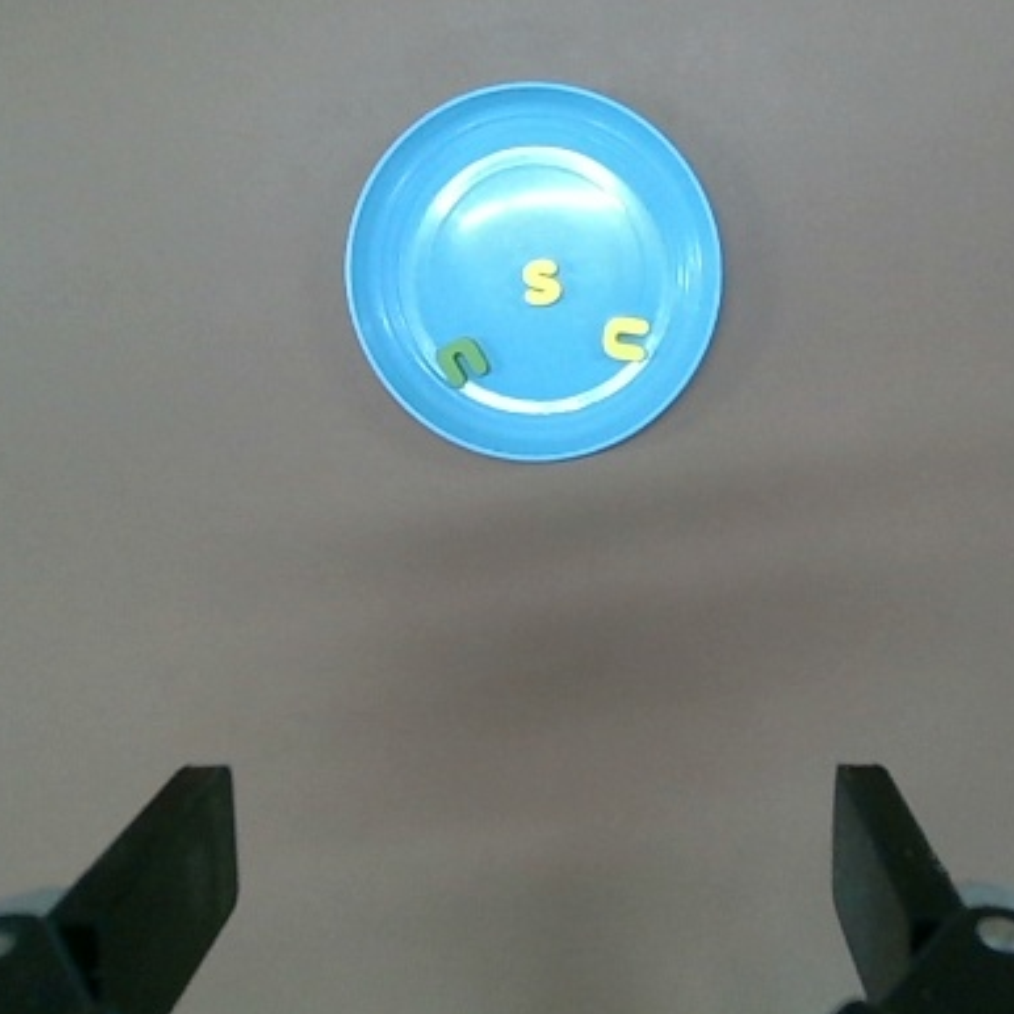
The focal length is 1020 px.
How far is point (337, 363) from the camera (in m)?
0.563
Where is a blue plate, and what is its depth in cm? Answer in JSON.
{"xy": [531, 235], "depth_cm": 54.8}
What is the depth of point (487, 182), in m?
0.543
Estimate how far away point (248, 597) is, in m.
0.579
